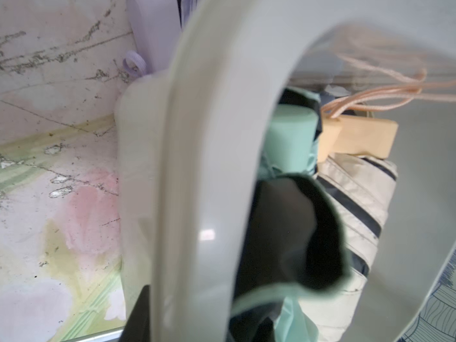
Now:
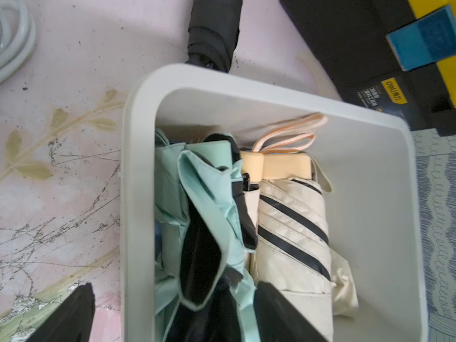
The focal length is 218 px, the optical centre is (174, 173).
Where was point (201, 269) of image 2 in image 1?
moved
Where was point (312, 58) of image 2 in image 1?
out of view
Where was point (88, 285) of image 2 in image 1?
on the gripper
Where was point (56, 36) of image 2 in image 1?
out of view
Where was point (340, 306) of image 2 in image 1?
hidden
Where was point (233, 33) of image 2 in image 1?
out of view
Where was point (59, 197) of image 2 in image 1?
out of view
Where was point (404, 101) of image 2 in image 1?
out of view
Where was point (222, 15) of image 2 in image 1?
out of view
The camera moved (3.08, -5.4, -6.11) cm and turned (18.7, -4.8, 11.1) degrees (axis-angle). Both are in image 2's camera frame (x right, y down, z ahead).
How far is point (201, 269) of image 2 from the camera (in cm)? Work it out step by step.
Same point in image 1: it moved, so can't triangulate
Depth ~ 10.2 cm
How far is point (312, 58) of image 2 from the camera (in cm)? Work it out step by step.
Same point in image 1: out of view, so can't triangulate
Depth ~ 39.7 cm
